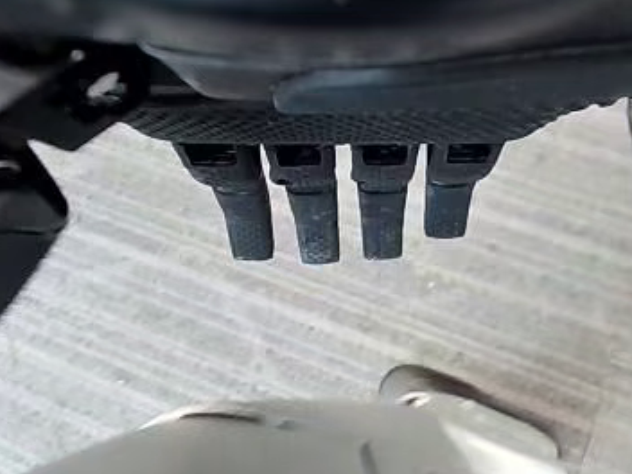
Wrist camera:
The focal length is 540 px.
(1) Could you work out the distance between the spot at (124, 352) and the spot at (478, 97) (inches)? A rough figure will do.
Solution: My estimate is 31 in.
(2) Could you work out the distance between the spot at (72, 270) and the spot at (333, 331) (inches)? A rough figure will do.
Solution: My estimate is 15 in.
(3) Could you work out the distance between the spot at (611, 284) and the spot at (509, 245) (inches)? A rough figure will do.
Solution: My estimate is 5 in.
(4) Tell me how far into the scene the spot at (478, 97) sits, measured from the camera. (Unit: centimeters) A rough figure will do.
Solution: It's roughly 7 cm from the lens.
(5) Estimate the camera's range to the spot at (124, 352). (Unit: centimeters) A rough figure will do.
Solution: Approximately 77 cm.
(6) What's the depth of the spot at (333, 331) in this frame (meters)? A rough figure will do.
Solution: 0.68 m, roughly.
